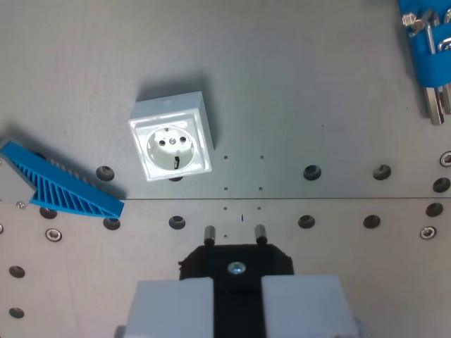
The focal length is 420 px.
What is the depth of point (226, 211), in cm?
45.9
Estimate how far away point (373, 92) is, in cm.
39.7
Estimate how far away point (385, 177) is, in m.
0.440
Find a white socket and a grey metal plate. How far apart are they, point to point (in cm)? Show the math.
White socket: pixel (170, 128), depth ≈ 36.8 cm
Grey metal plate: pixel (306, 82), depth ≈ 39.1 cm
Offset across the image ≈ 13.0 cm
Depth offset = 39.1 - 36.8 = 2.3 cm
Distance = √(offset across the image² + depth offset²) = √(13.0² + 2.3²) = 13.2 cm
